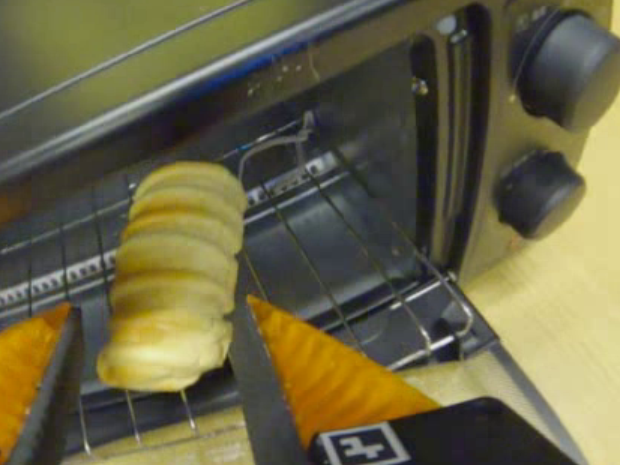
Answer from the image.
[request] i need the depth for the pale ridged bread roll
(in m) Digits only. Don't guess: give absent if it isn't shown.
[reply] 0.151
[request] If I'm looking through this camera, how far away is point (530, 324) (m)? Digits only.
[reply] 0.215
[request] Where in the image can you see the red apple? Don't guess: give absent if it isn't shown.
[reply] absent
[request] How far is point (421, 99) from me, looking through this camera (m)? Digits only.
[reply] 0.123
